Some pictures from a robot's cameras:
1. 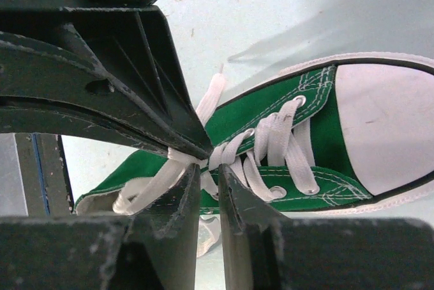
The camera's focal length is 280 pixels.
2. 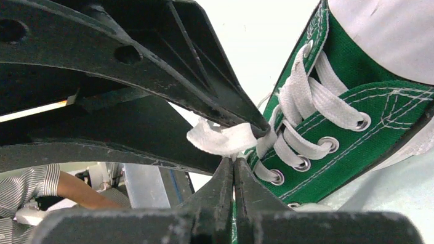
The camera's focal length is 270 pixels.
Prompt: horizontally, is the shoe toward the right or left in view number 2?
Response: Right.

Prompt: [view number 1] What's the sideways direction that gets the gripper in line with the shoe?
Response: Right.

